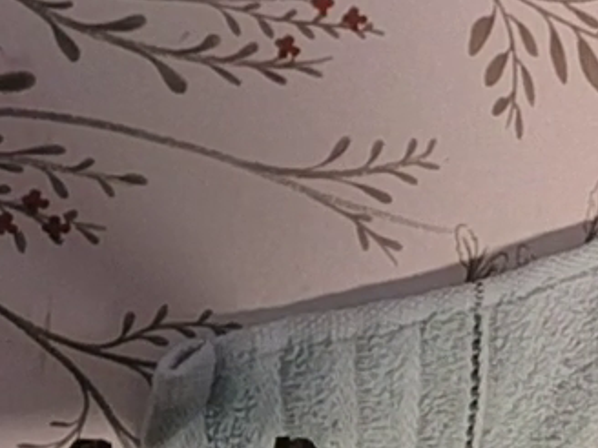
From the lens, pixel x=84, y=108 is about 9.4cm away.
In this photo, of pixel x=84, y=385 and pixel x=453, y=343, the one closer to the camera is pixel x=84, y=385.
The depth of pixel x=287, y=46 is 10.2cm.
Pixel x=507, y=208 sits 12.3cm from the camera.
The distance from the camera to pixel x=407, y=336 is 12.2cm.
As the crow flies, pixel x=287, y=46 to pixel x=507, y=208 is 5.7cm.
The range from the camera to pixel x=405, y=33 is 10.8cm.
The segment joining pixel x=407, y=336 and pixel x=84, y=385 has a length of 6.2cm.
